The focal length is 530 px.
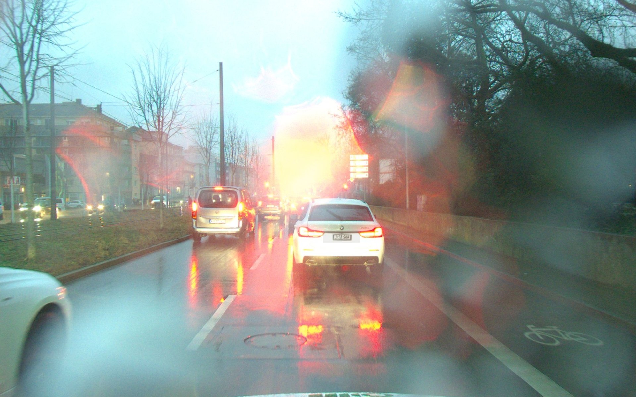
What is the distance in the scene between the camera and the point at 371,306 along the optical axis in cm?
980

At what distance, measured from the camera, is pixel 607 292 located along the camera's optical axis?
8.22m

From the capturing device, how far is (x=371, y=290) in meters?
9.88

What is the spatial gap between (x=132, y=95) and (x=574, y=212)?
16.2 meters

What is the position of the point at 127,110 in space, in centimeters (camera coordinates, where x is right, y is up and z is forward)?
(-758, 314, 2071)

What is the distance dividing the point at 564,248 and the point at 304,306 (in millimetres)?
5015

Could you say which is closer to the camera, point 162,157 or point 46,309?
point 46,309

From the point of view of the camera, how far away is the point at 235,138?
41196 mm

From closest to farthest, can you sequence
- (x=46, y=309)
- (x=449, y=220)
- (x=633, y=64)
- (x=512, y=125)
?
(x=46, y=309) < (x=633, y=64) < (x=512, y=125) < (x=449, y=220)

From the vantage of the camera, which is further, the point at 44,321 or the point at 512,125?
the point at 512,125

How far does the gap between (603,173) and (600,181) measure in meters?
0.32

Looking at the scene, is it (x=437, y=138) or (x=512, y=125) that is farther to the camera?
(x=437, y=138)

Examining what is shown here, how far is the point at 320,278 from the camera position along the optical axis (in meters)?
9.88

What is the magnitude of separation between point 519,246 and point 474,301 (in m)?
7.43

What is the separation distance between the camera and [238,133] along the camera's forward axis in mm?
41055

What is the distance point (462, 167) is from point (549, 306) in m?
16.3

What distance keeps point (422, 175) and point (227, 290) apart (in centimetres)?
1242

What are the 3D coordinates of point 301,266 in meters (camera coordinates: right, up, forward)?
(-0.40, -1.26, 9.96)

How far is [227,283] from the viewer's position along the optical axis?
17.1m

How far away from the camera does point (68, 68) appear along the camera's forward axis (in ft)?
34.9

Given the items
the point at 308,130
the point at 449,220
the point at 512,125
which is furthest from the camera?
the point at 308,130

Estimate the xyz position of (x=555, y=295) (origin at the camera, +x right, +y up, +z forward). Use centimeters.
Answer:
(364, -150, 838)

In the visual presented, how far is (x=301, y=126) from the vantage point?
52.8 metres
